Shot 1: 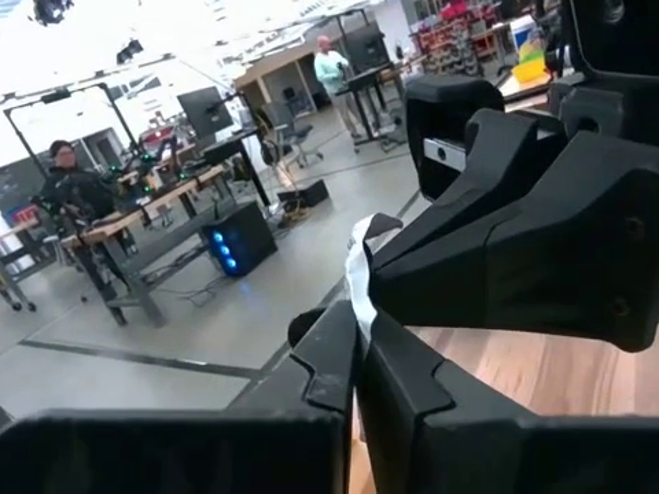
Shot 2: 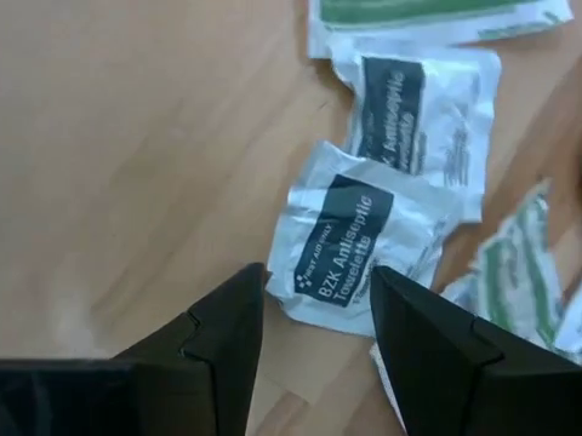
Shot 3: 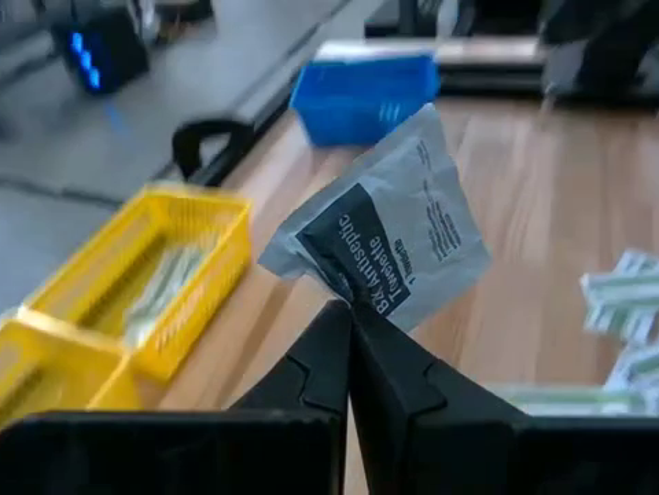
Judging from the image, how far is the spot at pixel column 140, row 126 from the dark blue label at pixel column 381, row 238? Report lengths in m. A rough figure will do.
2.8 meters
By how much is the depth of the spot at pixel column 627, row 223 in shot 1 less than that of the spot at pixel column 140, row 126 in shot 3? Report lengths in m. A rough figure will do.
2.5 meters
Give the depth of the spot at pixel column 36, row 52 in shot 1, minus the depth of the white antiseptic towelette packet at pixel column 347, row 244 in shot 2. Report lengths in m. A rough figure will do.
4.2 meters
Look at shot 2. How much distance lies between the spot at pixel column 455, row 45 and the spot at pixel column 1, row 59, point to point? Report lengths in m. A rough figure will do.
0.1 meters
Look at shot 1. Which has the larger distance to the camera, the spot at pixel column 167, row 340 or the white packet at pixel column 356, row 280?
The spot at pixel column 167, row 340
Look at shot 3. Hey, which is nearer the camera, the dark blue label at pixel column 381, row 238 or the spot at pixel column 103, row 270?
The dark blue label at pixel column 381, row 238
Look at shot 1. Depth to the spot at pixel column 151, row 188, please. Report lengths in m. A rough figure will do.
3.4 meters
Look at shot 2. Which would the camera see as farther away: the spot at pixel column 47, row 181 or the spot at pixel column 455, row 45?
The spot at pixel column 455, row 45
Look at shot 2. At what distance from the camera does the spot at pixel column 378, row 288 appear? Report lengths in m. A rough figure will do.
0.1 meters
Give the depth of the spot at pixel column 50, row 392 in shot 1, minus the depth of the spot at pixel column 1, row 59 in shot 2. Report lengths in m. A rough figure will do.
2.8 meters
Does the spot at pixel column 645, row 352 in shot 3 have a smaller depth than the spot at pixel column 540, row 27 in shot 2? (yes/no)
No
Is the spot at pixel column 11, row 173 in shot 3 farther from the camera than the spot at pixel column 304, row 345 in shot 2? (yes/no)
Yes
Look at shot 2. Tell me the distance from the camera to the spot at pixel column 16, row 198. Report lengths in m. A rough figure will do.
0.1 meters
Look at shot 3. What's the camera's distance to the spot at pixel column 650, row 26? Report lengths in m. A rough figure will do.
0.4 meters
